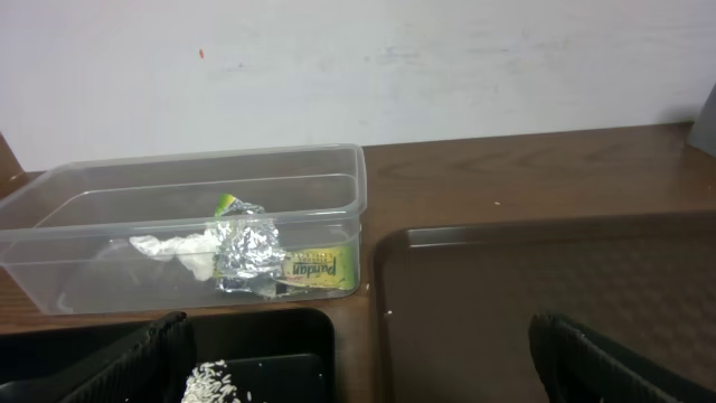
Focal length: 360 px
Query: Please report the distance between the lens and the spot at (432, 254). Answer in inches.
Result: 14.6
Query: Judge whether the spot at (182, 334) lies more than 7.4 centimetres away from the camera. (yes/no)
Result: yes
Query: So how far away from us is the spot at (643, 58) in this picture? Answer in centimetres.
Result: 58.0
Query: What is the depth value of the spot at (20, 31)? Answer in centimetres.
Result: 52.1
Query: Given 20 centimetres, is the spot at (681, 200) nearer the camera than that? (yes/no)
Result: no
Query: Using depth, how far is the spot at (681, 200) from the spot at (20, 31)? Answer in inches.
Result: 35.8
